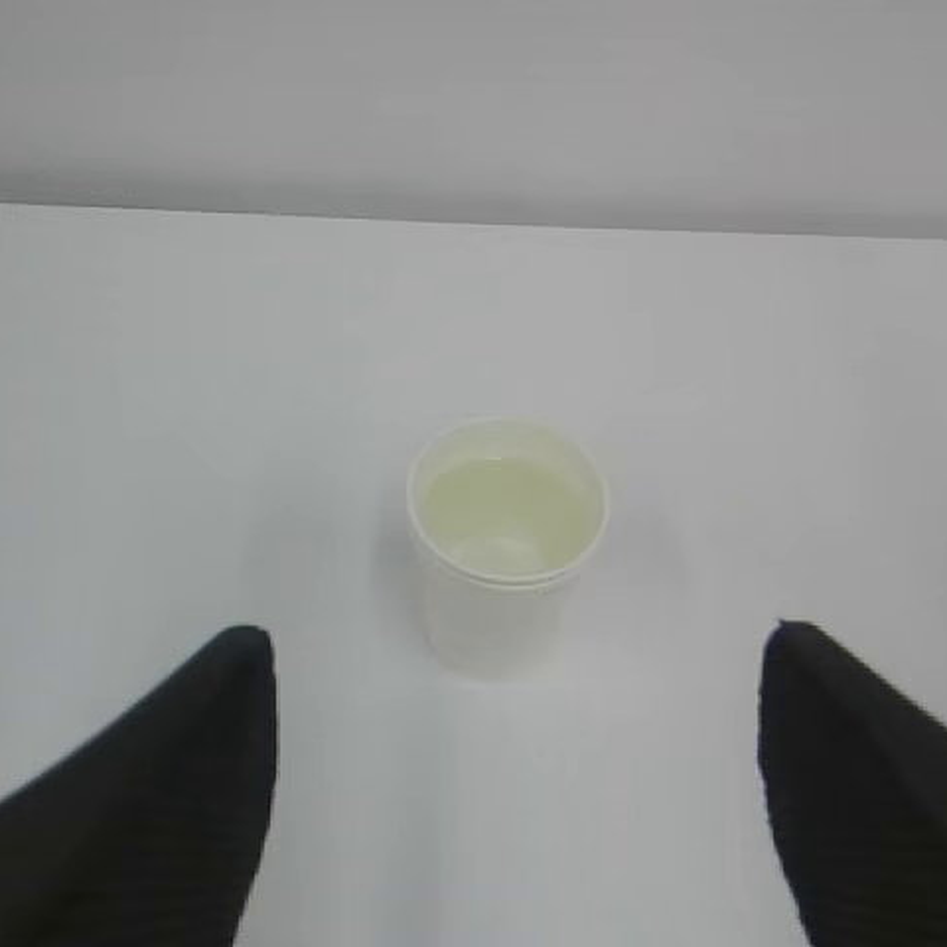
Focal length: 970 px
max dimension of the cup at (508, 502) = 95 millimetres
the cup at (508, 502) width (real) = 63 millimetres
the cup at (508, 502) depth from viewpoint = 370 millimetres
